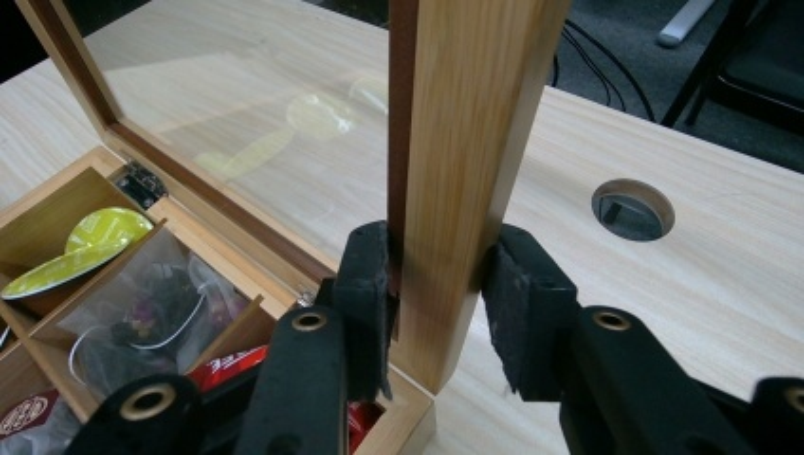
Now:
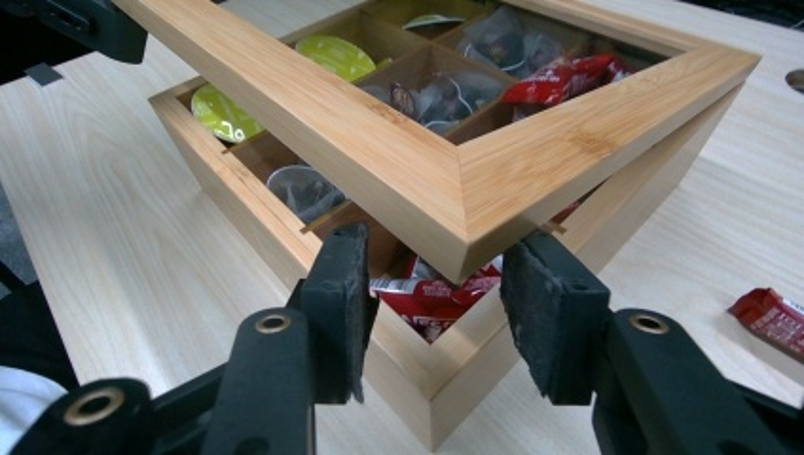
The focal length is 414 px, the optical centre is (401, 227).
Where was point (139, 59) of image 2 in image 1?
out of view
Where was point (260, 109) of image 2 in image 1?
out of view
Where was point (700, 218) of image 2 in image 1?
out of view
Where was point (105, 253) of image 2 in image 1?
out of view
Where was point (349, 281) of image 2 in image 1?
on the gripper
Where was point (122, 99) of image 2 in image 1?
out of view
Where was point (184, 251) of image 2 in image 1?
out of view
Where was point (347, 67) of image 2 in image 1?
out of view
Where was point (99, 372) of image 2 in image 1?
out of view
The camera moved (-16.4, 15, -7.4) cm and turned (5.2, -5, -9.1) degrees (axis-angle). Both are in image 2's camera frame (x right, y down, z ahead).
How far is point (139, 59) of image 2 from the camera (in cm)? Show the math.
Match in image 1: out of view, so can't triangulate
Estimated depth ≈ 19.8 cm
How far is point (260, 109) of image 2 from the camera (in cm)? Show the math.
Match in image 1: out of view, so can't triangulate
Estimated depth ≈ 12.0 cm
